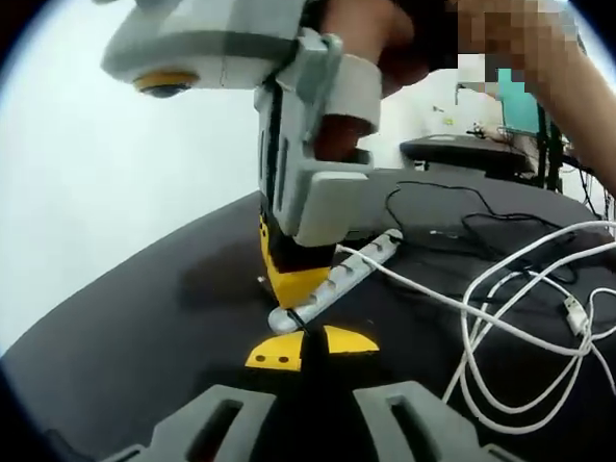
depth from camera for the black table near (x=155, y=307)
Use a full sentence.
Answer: The photo places the black table near (x=155, y=307) at a depth of 15.2 cm.
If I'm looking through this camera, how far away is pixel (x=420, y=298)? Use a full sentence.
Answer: The estimated depth of pixel (x=420, y=298) from the camera is 12.3 cm.
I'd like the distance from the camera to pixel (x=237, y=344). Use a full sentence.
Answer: In camera coordinates, pixel (x=237, y=344) has a depth of 11.3 cm.
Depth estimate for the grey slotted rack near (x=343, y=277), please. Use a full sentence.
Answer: The photo places the grey slotted rack near (x=343, y=277) at a depth of 14.7 cm.
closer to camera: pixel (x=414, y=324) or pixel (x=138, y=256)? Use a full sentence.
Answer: Comparing pixel (x=414, y=324) with pixel (x=138, y=256), the nearer to the camera is pixel (x=414, y=324).
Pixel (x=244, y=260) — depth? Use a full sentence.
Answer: From the lens, pixel (x=244, y=260) is about 20.3 cm away.
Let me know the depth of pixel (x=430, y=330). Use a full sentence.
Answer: Measured from the camera, pixel (x=430, y=330) is 10.0 cm away.
